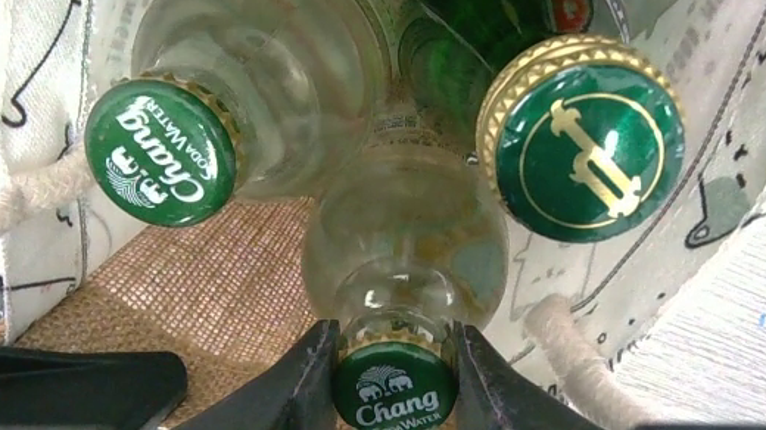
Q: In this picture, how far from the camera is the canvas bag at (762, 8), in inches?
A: 4.8 inches
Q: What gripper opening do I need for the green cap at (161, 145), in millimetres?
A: 25 millimetres
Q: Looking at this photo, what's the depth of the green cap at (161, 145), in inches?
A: 3.8 inches
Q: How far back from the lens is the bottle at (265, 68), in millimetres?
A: 115 millimetres
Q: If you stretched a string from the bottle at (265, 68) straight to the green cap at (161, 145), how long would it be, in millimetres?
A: 30 millimetres
